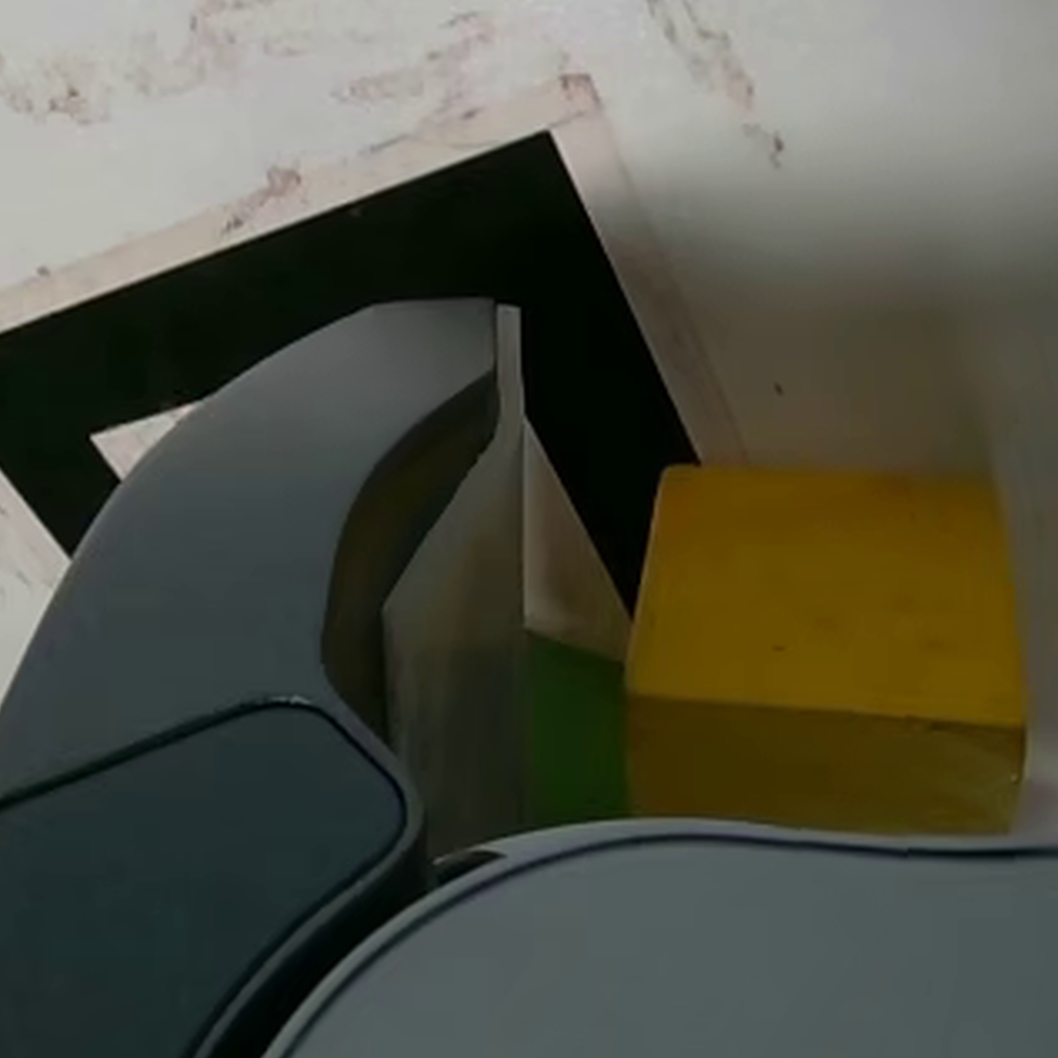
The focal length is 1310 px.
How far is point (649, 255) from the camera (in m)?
0.147
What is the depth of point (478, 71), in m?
0.138
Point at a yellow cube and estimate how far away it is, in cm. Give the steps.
Position in the image: (826, 645)
Edge pixels: (632, 645), (1019, 657)
Span in pixels = sqrt((1019 - 632)**2 + (657 - 645)**2) = 387 px
Physical span ~ 3.9 cm
Distance from the camera = focal length * physical span / span in pixels = 1310 * 3.9 / 387 = 13.2 cm
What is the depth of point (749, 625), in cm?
14.0
